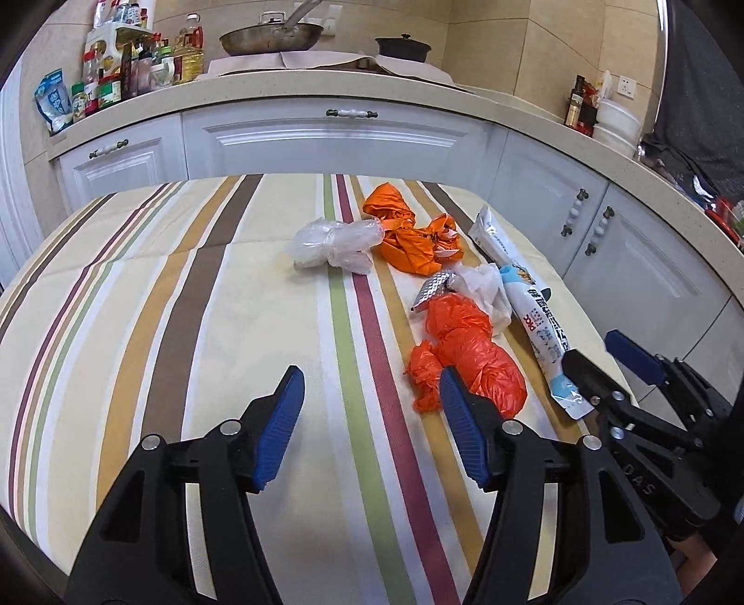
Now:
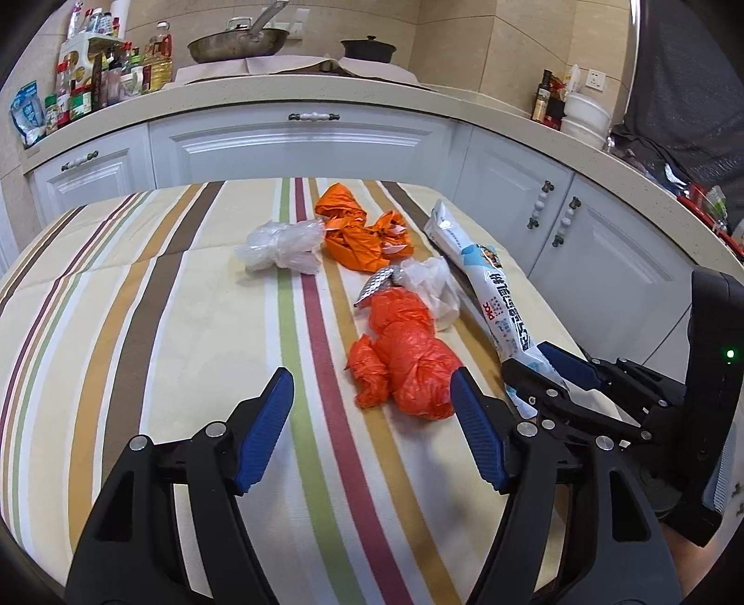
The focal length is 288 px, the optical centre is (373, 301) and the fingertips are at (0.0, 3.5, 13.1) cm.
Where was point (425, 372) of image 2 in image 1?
[490, 379]
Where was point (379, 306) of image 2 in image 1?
[439, 311]
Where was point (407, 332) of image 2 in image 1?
[473, 340]
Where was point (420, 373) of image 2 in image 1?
[484, 380]
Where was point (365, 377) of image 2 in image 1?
[428, 382]
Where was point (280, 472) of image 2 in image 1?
[336, 473]
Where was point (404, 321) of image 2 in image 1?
[467, 328]
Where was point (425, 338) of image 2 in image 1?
[489, 346]
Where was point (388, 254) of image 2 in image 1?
[439, 257]
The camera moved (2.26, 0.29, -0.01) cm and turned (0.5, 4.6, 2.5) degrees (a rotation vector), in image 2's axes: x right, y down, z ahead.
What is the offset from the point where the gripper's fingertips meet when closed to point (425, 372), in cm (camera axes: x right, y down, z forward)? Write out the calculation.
Same point in image 1: (490, 379)
Lens distortion: too large to triangulate
Depth by eye ≈ 13.0 cm
Right of the camera = (x - centre x) · depth / focal length = (425 - 373) · 13.0 / 288 = 2.3 cm
Down from the camera = (y - centre y) · depth / focal length = (372 - 301) · 13.0 / 288 = 3.2 cm
Offset = (right, down, depth) - fingertips = (2.3, 3.2, 13.0) - (0.0, 3.5, 13.1) = (2.3, -0.3, -0.1) cm
Would the fingertips close on that exact spot? maybe
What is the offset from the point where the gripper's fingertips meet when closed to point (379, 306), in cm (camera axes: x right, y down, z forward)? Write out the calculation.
Same point in image 1: (439, 311)
Lens distortion: small
With the camera's turn undone = (439, 311) rotated by (-0.5, -4.6, -2.5) degrees = (415, 311)
Shift in x = 415 - 379 = 36 px
Pixels from centre = 415 - 373 = 42 px
Depth = (focal length · move right - pixels from centre · move ahead) / shift = (288 · 2.26 - 42 · (-0.01)) / 36 = (650.88 - (-0.42)) / 36 = 651.3 / 36 = 18.1 cm
Right of the camera = (x - centre x) · depth / focal length = (379 - 373) · 18.1 / 288 = 0.4 cm
Down from the camera = (y - centre y) · depth / focal length = (306 - 301) · 18.1 / 288 = 0.3 cm
Offset = (right, down, depth) - fingertips = (0.4, 0.3, 18.1) - (0.0, 3.5, 13.1) = (0.4, -3.2, 5.0) cm
Would the fingertips close on that exact spot? no
